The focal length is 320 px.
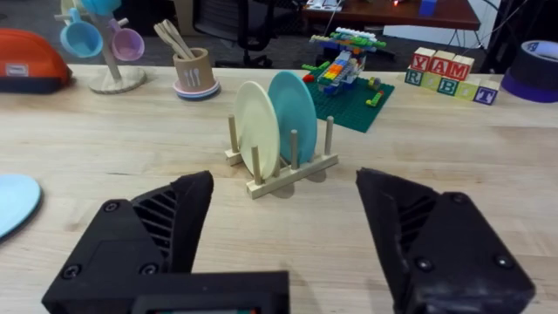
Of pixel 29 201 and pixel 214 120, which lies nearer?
pixel 29 201

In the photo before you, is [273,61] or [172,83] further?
[273,61]

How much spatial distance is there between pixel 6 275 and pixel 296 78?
1.143 ft

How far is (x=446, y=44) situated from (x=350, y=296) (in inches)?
118.11

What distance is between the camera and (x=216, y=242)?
1.091 ft

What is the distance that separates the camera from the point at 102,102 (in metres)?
0.549

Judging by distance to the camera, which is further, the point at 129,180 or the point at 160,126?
the point at 160,126

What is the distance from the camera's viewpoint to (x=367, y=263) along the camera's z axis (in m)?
0.313

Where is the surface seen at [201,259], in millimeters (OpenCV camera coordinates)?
(-81, 107, 318)

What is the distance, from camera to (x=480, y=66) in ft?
8.272

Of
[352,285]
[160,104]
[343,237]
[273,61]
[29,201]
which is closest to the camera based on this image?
[352,285]

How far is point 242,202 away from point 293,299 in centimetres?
12.8

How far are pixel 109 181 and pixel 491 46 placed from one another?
2.641 m

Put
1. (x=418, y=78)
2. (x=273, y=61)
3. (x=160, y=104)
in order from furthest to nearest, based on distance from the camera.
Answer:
1. (x=273, y=61)
2. (x=418, y=78)
3. (x=160, y=104)

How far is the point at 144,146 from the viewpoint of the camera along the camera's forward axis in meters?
0.455

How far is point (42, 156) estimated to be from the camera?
1.441ft

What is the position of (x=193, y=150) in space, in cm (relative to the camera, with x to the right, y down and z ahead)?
(-12.5, -0.3, 44.9)

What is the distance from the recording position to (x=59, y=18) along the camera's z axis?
507mm

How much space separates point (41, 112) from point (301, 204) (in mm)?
464

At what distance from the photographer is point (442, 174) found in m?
0.408

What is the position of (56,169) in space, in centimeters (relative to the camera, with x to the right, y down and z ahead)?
(-29.8, 2.3, 41.9)

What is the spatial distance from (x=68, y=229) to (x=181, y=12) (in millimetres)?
3079

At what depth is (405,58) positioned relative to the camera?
2.647m
